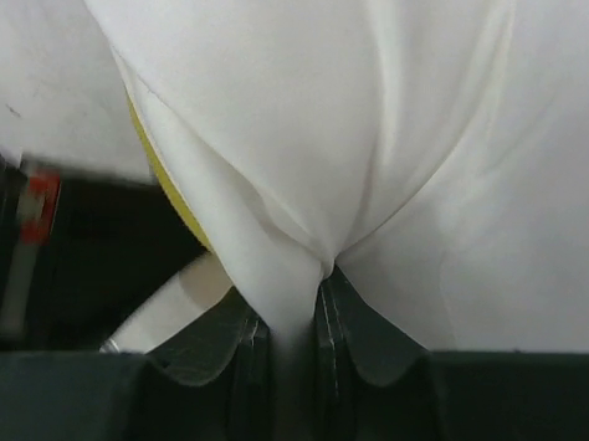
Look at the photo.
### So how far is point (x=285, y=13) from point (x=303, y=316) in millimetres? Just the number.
100

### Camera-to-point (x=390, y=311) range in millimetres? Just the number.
222

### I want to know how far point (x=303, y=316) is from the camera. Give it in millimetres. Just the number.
109

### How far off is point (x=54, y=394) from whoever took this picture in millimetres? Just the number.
31

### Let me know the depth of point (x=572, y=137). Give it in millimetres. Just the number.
186

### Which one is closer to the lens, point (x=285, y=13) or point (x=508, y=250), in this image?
point (x=285, y=13)

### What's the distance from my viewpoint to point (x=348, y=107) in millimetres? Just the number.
161

